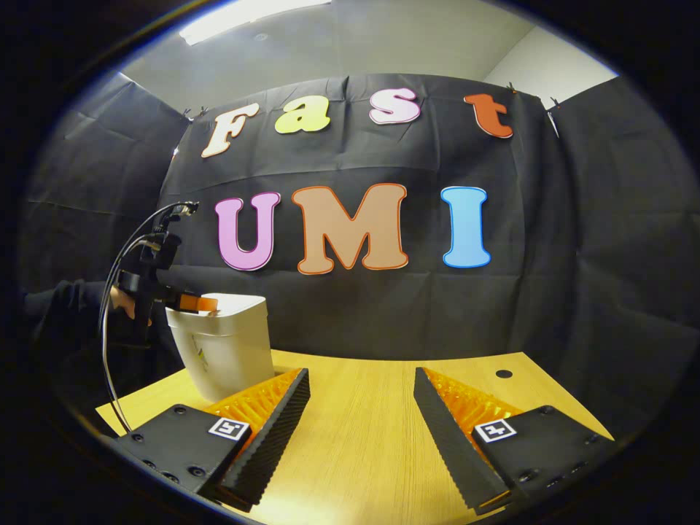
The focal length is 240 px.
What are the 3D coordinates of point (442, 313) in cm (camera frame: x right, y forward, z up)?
(29.4, 70.9, -17.7)

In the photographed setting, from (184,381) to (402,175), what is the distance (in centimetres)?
97.4

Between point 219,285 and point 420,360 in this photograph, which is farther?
point 219,285

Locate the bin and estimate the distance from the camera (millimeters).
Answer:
(224, 343), 404 millimeters

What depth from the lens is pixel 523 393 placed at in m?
0.40

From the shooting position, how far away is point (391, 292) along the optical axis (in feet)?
2.42

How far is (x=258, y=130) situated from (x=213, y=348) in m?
0.96

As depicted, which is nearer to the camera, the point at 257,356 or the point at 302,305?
the point at 257,356

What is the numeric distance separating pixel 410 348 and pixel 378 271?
1.005 ft

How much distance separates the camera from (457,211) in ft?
2.29

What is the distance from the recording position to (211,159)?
88.0 centimetres

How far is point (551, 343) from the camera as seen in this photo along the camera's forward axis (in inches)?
24.57

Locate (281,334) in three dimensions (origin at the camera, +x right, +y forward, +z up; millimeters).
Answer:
(-250, 812, -289)

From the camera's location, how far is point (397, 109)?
2.425 feet

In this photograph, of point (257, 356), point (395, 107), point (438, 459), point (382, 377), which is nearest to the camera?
point (438, 459)

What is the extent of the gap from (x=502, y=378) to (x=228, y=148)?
1.41 m

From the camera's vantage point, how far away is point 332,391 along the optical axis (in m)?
0.50

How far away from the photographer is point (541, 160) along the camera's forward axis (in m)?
0.63
